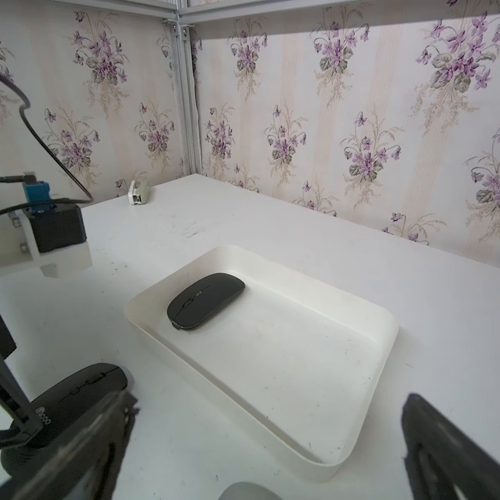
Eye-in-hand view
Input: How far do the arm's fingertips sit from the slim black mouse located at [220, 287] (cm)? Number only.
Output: 29.5
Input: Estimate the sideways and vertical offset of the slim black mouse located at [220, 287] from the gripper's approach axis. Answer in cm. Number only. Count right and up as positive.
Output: [-5.3, -12.8]
